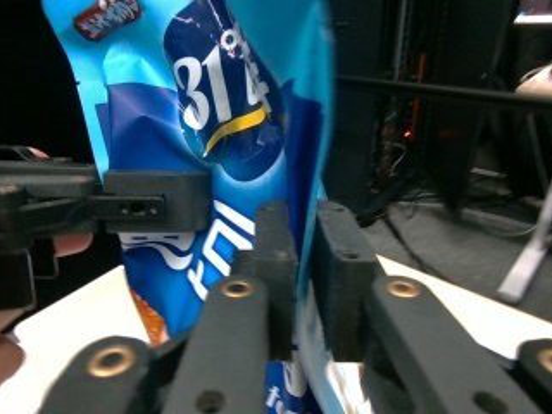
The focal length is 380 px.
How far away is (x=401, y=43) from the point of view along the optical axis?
1831mm

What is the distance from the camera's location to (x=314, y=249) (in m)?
0.089

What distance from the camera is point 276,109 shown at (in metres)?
0.106

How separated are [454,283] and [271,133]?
1507mm

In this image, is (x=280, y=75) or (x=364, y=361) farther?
(x=280, y=75)

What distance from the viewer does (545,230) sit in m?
1.475

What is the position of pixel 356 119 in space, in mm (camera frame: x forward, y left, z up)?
(1530, -325, 354)

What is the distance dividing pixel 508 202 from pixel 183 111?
6.949 ft

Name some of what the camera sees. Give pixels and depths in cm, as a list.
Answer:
- snack bag (204, 130): 14.3 cm

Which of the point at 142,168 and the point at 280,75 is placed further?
the point at 142,168

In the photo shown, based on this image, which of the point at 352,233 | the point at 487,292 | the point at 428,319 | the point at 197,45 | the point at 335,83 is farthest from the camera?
the point at 487,292

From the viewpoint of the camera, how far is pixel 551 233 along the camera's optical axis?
165.8 cm

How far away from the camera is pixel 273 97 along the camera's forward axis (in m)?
0.105

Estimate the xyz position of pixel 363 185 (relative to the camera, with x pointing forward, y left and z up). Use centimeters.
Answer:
(166.0, -38.2, 9.5)

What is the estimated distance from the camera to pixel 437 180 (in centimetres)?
180.8

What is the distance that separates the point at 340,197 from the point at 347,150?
226 millimetres

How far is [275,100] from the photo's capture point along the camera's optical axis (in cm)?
10.5

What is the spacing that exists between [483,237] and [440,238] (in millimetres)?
186
